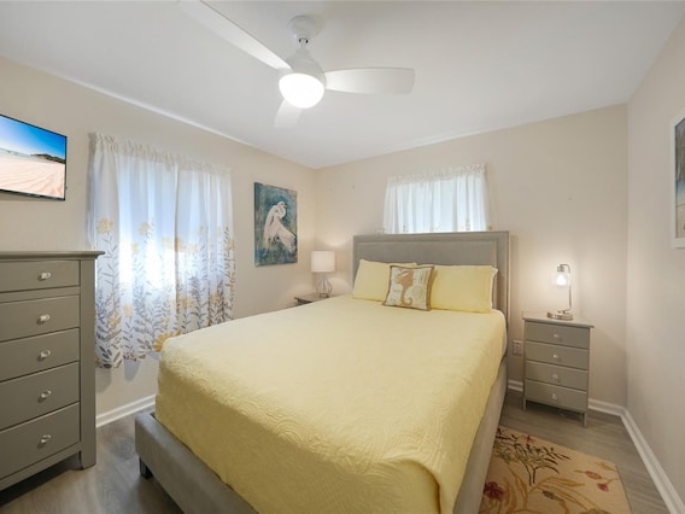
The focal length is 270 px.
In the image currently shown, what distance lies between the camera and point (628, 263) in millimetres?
2013

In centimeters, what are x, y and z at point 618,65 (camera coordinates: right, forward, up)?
(176, 165, 122)

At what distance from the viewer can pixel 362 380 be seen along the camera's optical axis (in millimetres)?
1109

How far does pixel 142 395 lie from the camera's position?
238cm

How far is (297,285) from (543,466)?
2948 mm

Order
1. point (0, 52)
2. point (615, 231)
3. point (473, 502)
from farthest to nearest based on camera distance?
point (615, 231) > point (0, 52) > point (473, 502)

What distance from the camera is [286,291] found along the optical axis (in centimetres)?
359

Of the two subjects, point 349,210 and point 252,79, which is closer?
point 252,79

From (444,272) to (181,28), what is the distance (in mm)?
2473

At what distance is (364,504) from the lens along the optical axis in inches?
27.5

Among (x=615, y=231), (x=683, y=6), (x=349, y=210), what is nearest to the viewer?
(x=683, y=6)

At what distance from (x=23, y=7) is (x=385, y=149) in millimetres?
2752

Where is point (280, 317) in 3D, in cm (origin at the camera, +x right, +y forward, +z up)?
(-47, 213, -47)

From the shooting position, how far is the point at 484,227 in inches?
103

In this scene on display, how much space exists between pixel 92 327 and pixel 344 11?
7.47ft

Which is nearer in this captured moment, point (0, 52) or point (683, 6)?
point (683, 6)

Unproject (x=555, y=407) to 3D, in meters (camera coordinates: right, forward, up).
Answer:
(1.73, 2.12, -1.21)

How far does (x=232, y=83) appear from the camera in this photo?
199 centimetres

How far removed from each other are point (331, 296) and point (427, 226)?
5.40ft

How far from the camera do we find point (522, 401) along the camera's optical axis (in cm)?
220

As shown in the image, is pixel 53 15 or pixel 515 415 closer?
pixel 53 15

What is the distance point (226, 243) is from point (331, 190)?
1.66 m

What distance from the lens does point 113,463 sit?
5.70ft
